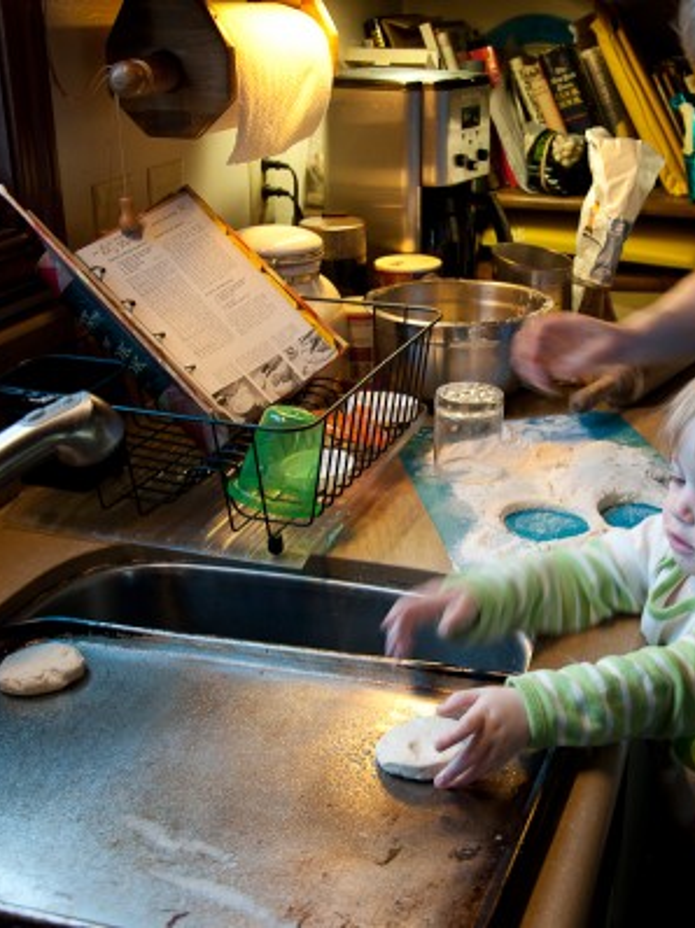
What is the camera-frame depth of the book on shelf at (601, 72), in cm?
231.8
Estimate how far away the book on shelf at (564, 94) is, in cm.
230.7
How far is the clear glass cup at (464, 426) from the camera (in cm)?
143.8
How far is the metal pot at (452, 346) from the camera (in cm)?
152.6
